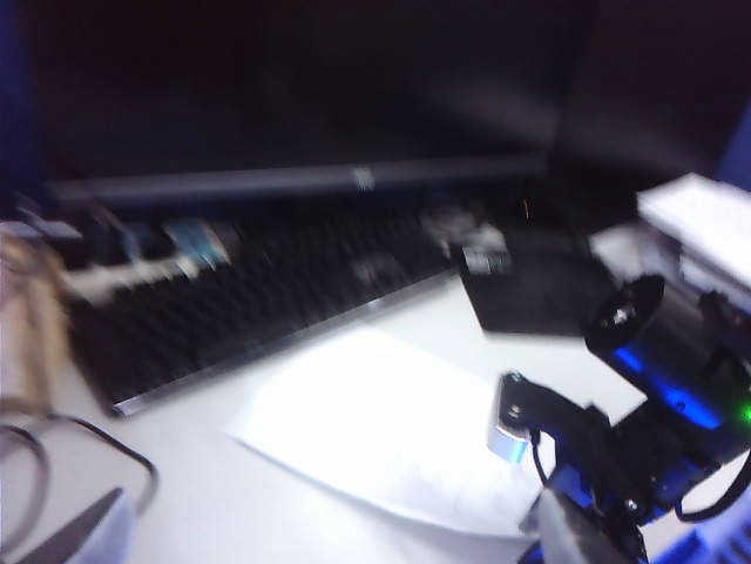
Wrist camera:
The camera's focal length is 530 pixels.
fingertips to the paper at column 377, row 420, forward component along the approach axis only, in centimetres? I'd say 31.5 centimetres.
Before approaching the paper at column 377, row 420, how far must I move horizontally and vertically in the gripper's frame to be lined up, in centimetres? Shift 0.2 centimetres to the left and 27.9 centimetres down.
